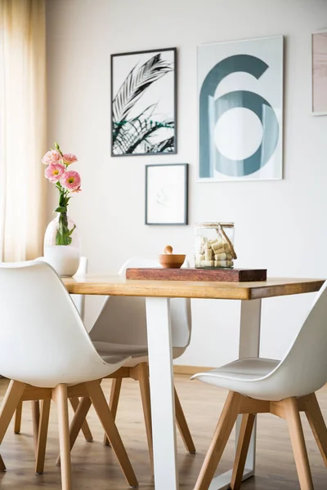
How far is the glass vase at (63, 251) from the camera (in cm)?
255.3
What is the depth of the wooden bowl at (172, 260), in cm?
242.2
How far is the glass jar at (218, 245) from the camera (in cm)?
229.5
